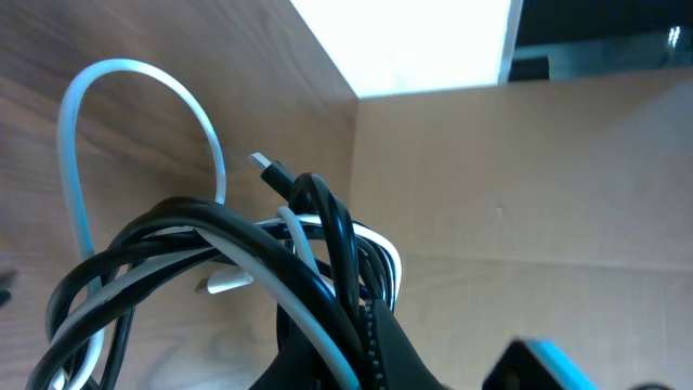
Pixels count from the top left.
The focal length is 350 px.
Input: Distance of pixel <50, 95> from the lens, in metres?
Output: 0.259
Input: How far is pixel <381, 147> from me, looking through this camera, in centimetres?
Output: 91.0
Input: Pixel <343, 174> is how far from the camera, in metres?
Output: 0.864
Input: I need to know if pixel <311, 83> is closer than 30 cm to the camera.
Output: nope
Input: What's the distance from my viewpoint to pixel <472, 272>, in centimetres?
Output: 78.5
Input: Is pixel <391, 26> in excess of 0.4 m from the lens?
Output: yep
